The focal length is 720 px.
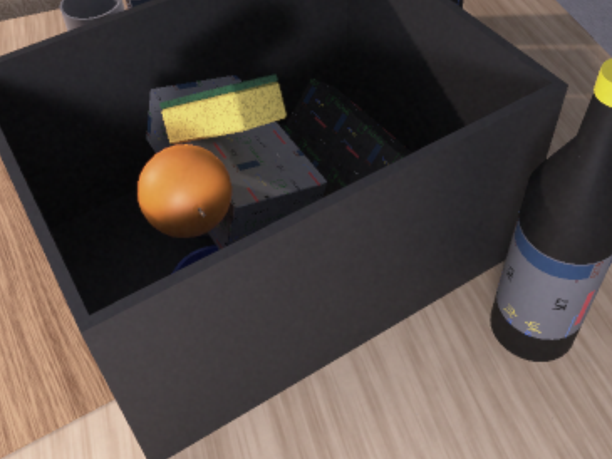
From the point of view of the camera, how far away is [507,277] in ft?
2.01

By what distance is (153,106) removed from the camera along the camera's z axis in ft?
2.20

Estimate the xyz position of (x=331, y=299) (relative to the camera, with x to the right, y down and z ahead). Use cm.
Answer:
(2.0, 5.5, 58.0)

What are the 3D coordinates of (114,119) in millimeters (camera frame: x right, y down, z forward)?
(-192, -110, 712)

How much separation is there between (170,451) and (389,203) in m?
0.28

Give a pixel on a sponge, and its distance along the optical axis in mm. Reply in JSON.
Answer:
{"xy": [223, 109], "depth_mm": 551}

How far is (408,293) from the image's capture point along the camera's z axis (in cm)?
65.4

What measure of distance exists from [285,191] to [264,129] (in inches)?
3.29

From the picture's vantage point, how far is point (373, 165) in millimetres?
692

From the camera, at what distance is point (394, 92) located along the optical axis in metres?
0.78

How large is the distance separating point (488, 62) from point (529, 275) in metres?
0.18

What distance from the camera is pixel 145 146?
2.489 feet

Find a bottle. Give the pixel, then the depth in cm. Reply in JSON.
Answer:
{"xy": [570, 223], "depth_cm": 51.1}

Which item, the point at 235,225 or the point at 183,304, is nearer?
the point at 183,304

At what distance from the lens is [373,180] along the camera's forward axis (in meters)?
0.50

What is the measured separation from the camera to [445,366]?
0.66 metres

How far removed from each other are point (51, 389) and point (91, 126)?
0.822 ft
